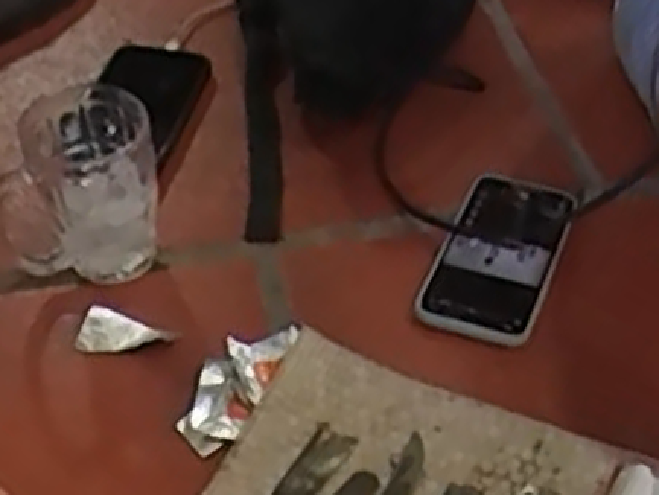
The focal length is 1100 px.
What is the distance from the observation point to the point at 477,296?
72.9 centimetres

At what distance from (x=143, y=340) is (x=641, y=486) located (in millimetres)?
324

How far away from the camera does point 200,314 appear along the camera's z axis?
2.393ft

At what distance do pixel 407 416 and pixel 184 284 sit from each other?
189 mm

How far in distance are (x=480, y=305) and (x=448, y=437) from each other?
0.355 feet

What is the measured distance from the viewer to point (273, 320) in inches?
28.63

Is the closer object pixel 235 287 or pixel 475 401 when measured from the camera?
pixel 475 401

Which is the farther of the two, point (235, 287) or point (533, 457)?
point (235, 287)

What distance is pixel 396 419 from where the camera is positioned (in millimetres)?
659

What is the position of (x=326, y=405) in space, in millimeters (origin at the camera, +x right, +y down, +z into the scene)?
(-1, 98, 667)

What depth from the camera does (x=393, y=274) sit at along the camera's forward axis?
29.86 inches

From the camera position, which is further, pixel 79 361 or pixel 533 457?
pixel 79 361

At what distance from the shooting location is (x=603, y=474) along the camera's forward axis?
0.617 meters

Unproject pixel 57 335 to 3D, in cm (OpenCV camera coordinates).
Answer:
(-17.7, 6.0, 73.5)

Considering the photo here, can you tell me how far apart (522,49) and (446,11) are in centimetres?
8.0

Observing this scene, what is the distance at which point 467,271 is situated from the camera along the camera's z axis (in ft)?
2.446

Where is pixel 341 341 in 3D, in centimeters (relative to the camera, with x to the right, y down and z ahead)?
(0.9, 6.2, 70.7)

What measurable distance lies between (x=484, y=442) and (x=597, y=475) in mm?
70

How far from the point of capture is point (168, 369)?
69.9 cm

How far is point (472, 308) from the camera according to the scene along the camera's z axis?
0.717 m

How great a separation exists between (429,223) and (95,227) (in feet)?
0.749
